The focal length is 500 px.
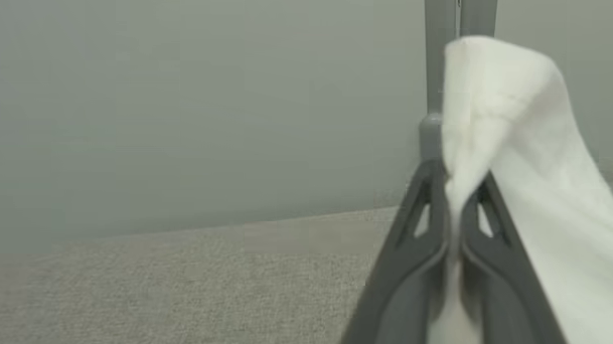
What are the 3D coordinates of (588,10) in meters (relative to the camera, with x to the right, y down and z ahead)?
(0.280, -0.165, 0.442)

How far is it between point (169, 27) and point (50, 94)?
0.452ft

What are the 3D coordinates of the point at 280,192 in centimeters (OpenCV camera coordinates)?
(-2.7, 2.3, 59.5)

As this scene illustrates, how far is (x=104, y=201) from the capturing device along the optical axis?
1.997 ft

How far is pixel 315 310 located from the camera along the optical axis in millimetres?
232

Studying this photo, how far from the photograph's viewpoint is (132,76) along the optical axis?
1.705 feet

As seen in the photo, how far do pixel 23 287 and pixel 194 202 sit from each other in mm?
321

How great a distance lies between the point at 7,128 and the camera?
560mm

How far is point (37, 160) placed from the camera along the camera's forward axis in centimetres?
58.0

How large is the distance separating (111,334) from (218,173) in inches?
13.52

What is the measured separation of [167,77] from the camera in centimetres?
51.7

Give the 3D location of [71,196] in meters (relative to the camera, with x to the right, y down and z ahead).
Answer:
(-0.245, 0.025, 0.607)

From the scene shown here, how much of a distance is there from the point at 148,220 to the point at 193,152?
110 millimetres

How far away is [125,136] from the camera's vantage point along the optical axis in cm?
55.8

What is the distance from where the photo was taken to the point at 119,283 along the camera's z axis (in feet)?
0.897

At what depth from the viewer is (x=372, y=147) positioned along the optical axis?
0.555 metres

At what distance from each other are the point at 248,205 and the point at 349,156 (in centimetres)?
13.3

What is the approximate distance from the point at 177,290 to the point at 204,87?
0.298 m
